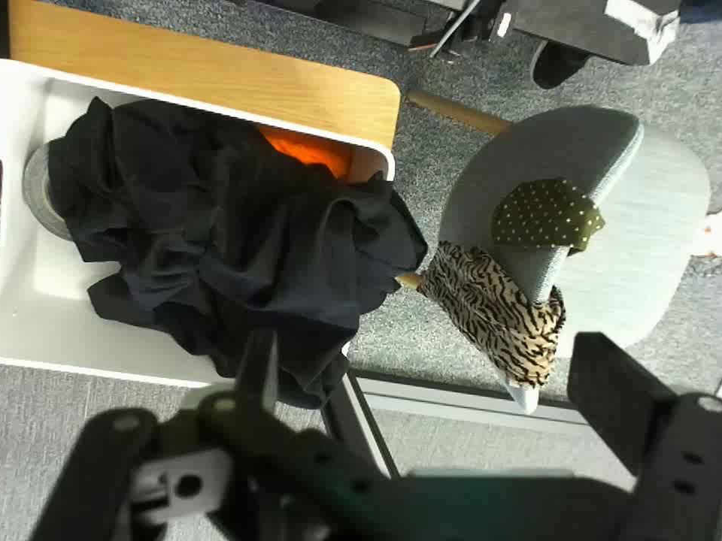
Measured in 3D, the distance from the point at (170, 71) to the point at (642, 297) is 0.916 m.
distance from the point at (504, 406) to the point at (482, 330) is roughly 1.117 m
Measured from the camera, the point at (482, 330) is 0.760 m away.
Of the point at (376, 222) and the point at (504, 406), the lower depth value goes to the point at (376, 222).
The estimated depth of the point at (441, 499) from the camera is 0.088 m.
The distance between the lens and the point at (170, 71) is 0.612 m.
